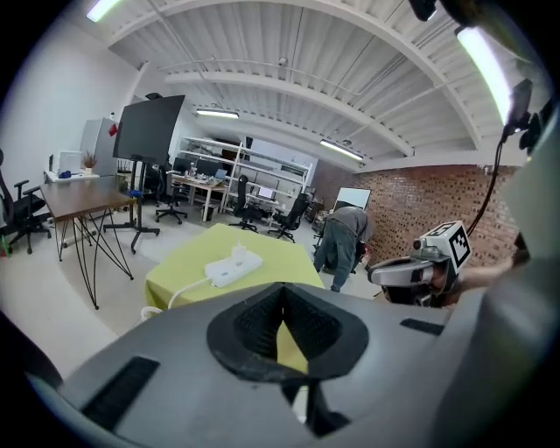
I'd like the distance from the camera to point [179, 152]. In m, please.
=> Its depth is about 3.164 m.
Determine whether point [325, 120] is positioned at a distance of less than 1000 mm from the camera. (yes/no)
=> no
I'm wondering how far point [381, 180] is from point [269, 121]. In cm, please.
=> It's about 339.3 cm.
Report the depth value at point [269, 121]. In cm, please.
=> Around 313.7 cm.
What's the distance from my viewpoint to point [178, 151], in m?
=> Depth: 3.074 m.
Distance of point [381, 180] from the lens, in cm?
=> That's 284.8 cm.
